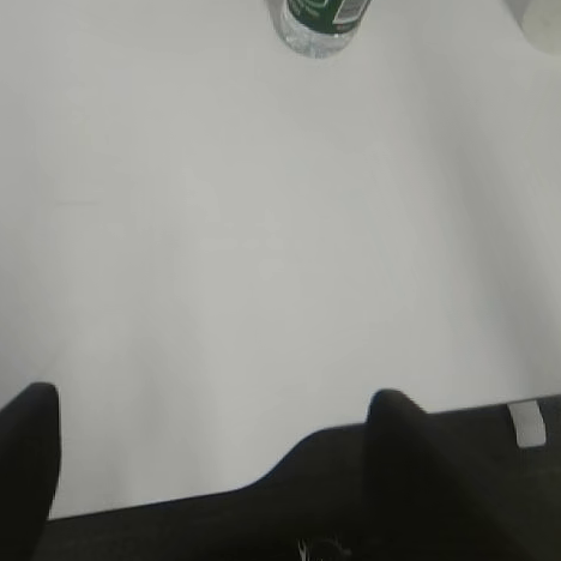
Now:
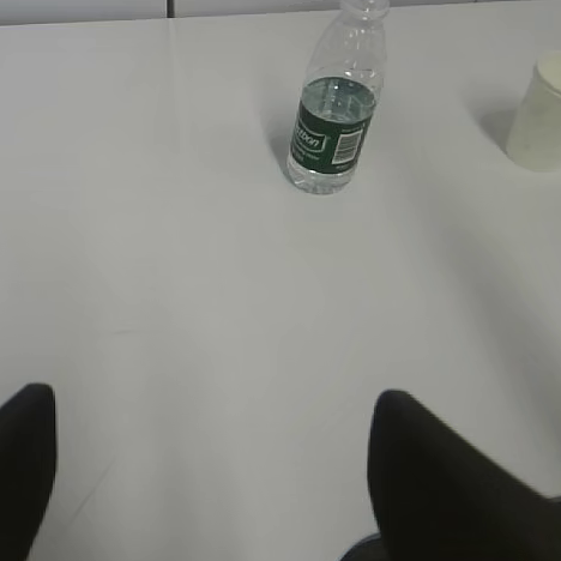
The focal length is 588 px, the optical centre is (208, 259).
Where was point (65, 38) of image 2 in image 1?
out of view
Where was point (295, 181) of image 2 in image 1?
[286, 37]
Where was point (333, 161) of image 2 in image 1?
[335, 20]
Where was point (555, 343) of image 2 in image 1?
[530, 249]
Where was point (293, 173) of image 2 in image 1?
[285, 26]
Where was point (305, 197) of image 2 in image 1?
[296, 59]
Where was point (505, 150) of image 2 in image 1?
[521, 25]
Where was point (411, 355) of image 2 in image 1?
[384, 251]
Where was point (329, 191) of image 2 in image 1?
[323, 54]
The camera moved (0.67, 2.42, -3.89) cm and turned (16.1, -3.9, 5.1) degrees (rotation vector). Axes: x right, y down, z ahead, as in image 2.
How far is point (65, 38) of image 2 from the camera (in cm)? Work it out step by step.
Match in image 1: out of view, so can't triangulate
Depth by eye ≈ 64.2 cm
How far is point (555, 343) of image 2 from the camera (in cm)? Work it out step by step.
Match in image 1: (530, 249)
Lens distortion: small
With the camera's turn undone = (530, 249) rotated by (-16.1, 3.9, -5.1) degrees = (600, 388)
Disparity in x = 600 - 555 = 45 px
Pixels from centre = 600 - 208 = 392 px
Depth = (focal length · move right - pixels from centre · move ahead) / disparity = (588 · 0.67 - 392 · (-3.89)) / 45 = (393.96 - (-1524.88)) / 45 = 1918.84 / 45 = 42.6 cm
